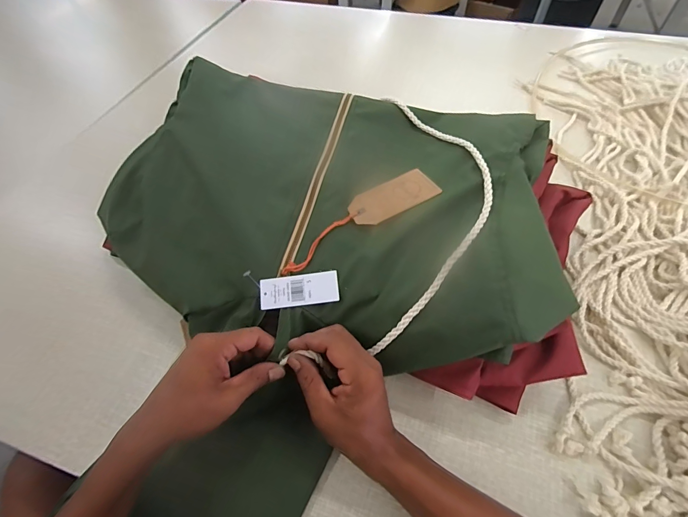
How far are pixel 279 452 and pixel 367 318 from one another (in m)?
0.16

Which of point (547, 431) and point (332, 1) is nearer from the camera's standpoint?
point (547, 431)

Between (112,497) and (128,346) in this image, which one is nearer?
(112,497)

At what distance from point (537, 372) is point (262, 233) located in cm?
32.2

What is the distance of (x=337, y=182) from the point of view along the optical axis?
43.4 centimetres

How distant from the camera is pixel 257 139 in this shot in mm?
452

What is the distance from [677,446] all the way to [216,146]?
581 mm

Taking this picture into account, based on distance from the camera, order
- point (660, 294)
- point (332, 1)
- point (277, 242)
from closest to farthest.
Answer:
1. point (277, 242)
2. point (660, 294)
3. point (332, 1)

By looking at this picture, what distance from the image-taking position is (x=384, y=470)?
0.31 m

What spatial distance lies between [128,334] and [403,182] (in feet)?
1.28

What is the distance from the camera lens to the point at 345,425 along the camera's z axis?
0.31m

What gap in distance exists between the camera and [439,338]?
33.1 centimetres

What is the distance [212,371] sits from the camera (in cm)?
30.1

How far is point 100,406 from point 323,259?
0.961ft

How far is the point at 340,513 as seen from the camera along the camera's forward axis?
335 millimetres

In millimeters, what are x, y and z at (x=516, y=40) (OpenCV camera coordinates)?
(414, -524, 855)

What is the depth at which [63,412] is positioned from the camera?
15.45 inches

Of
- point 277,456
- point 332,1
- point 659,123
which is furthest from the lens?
point 332,1

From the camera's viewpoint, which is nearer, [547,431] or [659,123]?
[547,431]

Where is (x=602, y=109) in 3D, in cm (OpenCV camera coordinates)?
(48.6, -27.9, 66.8)

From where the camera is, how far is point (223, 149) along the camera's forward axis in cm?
43.6

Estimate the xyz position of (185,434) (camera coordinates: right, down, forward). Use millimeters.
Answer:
(-129, 142, 289)

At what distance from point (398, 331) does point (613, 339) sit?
0.27 metres
